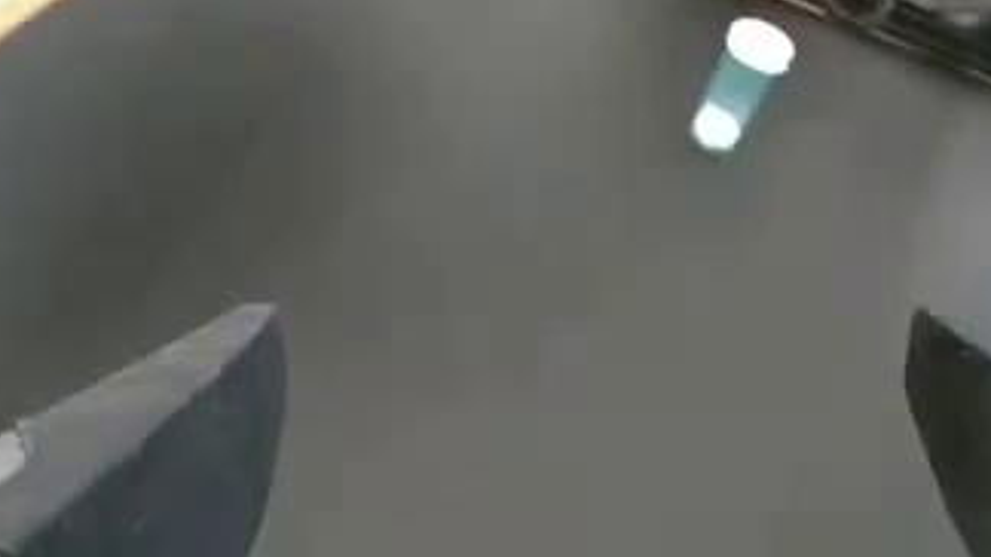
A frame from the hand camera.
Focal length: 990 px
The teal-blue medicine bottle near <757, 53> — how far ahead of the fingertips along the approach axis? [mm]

About 341 mm

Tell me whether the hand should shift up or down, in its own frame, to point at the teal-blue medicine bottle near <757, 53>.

Down

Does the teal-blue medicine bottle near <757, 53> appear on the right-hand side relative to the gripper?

Yes

